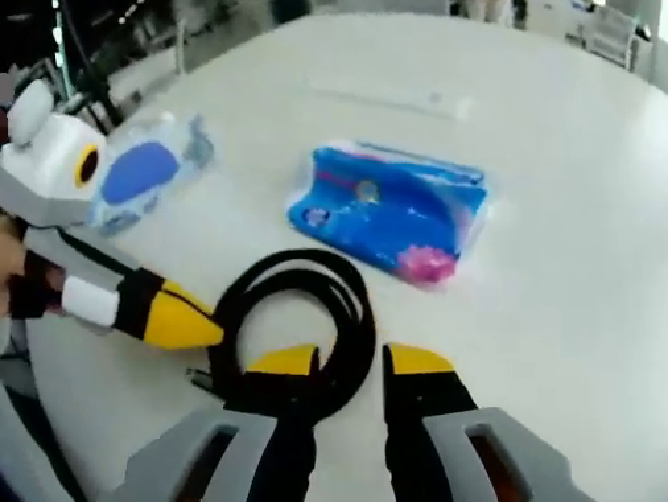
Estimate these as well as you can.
Operator: Which of these is closer to the viewer: pixel <361, 37> or pixel <127, 286>? Format: JSON
Robot: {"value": "pixel <127, 286>"}
Operator: How far do you reckon pixel <197, 44> is from pixel <234, 112>, in cm? Format: JSON
Robot: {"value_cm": 474.8}
Operator: Could you estimate how far pixel <159, 242> is from the camera, in cm? Format: JSON
Robot: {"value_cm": 23.8}
Operator: Estimate the camera's range to pixel <256, 65>. (in cm) Format: JSON
Robot: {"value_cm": 48.4}
Operator: Does pixel <197, 44> or pixel <234, 112> sit farther from the camera? Format: JSON
Robot: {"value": "pixel <197, 44>"}
Operator: Work out how far pixel <248, 85> is from the camera's viewpoint. (in cm) Format: JSON
Robot: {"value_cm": 41.8}
